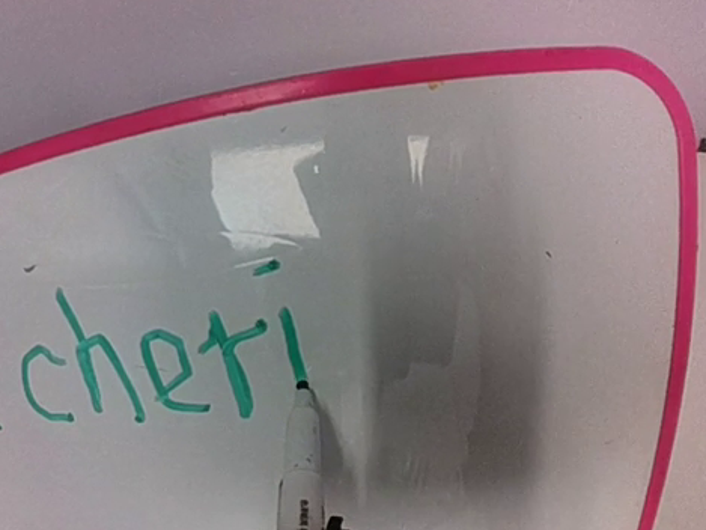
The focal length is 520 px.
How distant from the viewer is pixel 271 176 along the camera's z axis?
0.123 metres

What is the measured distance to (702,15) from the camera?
394mm

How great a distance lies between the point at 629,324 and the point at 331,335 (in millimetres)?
82

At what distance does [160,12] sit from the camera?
452 millimetres

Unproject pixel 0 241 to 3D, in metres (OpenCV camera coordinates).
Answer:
(-0.103, -0.008, 0.128)

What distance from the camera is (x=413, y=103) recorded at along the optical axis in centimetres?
11.7

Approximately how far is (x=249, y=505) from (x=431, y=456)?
0.059 meters

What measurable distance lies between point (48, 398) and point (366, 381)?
0.330 feet

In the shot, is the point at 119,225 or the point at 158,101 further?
the point at 158,101

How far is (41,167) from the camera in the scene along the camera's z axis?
123 millimetres

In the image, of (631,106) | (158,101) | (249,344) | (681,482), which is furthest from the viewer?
(158,101)

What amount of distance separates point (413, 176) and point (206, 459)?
0.101m

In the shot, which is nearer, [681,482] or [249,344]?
[249,344]

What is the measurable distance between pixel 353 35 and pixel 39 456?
0.442 meters

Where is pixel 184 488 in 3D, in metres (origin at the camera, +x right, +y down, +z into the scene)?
(-0.053, 0.071, 0.148)

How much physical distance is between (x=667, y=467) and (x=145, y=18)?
1.777 feet

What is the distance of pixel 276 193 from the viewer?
124 millimetres

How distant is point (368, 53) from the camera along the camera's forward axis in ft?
1.580

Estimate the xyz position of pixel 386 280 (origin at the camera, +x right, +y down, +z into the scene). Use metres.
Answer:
(0.008, 0.004, 0.129)

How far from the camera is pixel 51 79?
1.669 feet

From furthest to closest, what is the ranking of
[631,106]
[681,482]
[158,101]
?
[158,101] → [681,482] → [631,106]

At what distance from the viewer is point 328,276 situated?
0.424 feet

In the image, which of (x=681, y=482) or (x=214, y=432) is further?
(x=681, y=482)
